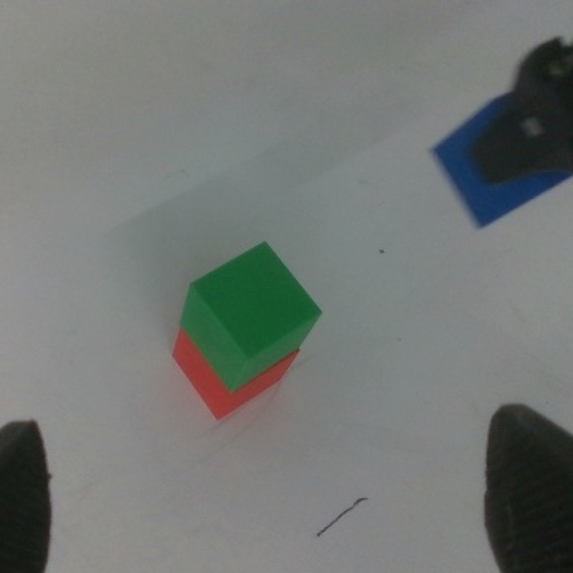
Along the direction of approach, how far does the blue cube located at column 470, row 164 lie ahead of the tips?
Approx. 8.4 inches.

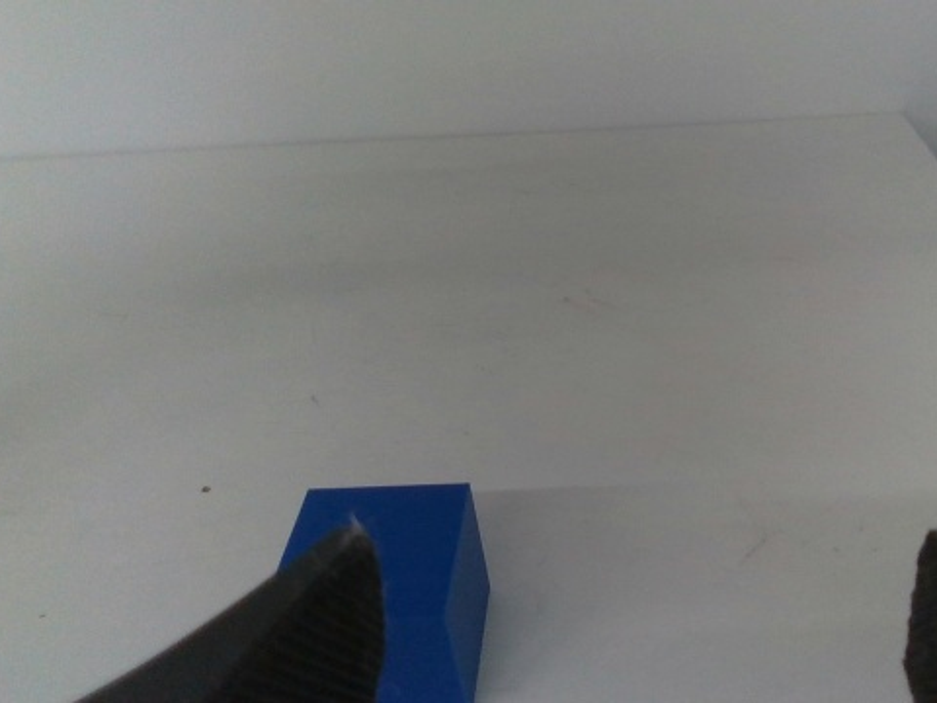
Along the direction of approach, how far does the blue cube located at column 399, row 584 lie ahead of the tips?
Approx. 4.4 inches.

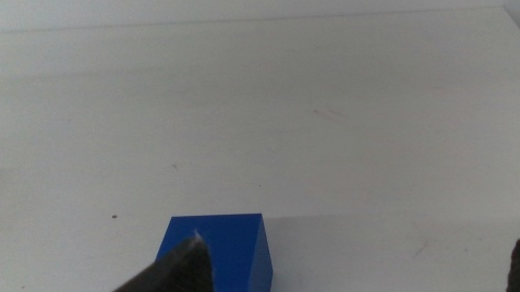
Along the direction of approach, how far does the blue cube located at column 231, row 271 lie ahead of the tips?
Approx. 4.3 inches.

